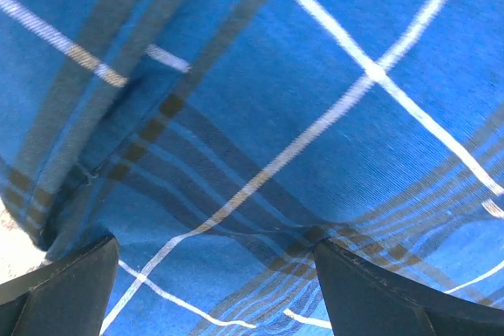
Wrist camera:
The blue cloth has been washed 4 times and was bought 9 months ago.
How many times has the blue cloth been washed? The blue cloth has been washed 4 times.
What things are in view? Blue cloth, two dark gripper fingers, a bit of pale surface
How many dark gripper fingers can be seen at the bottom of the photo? Two dark gripper fingers can be seen.
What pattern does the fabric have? Plaid, with white lines and dark stripes
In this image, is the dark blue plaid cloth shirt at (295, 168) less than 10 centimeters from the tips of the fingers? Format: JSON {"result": true}
